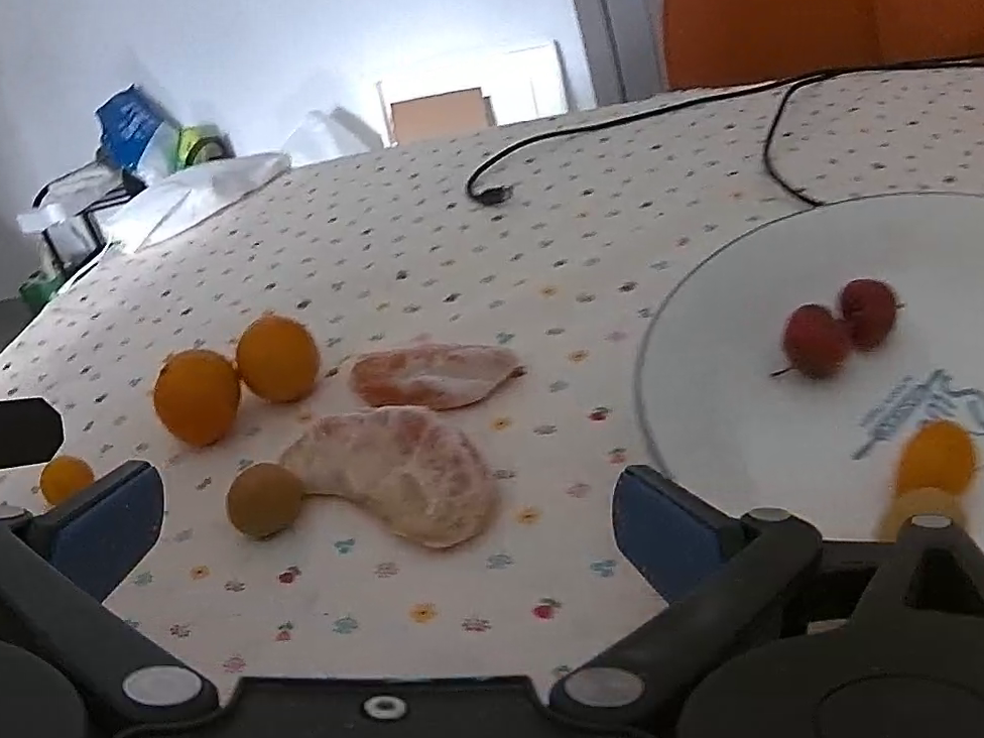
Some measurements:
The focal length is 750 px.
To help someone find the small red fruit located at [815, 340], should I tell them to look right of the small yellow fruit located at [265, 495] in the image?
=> yes
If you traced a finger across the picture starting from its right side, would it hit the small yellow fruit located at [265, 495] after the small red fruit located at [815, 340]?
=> yes
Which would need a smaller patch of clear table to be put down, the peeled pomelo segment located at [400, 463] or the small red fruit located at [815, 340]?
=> the small red fruit
